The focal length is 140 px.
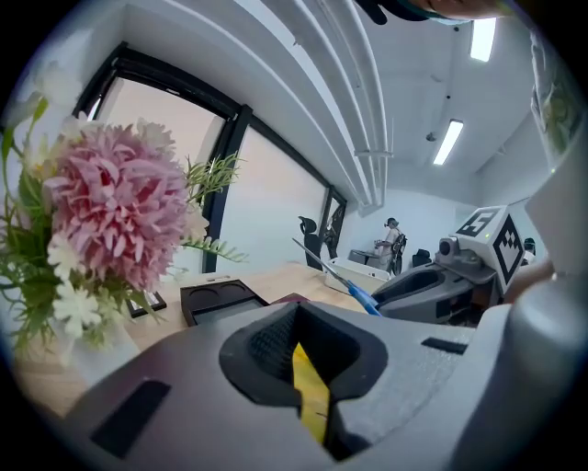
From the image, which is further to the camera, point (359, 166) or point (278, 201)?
point (359, 166)

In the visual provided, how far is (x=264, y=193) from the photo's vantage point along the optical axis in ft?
3.826

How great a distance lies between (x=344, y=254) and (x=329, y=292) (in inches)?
100.01

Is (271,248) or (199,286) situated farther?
(271,248)

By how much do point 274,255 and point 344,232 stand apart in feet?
6.992

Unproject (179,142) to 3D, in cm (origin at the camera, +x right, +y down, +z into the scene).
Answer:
(-70.6, -56.5, 60.1)

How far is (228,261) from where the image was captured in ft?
3.181

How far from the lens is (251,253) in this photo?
1157 millimetres

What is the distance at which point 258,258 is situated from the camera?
123.7cm

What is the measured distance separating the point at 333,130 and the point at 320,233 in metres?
1.477

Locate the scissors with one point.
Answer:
(343, 280)

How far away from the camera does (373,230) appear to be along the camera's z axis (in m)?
3.393

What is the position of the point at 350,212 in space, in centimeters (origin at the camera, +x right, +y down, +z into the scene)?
(123.9, -49.8, 300.2)

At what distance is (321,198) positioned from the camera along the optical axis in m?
2.080

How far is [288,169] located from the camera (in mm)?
1361

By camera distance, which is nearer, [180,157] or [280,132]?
[180,157]

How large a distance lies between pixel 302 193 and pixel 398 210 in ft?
9.814

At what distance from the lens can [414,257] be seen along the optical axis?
8.938ft
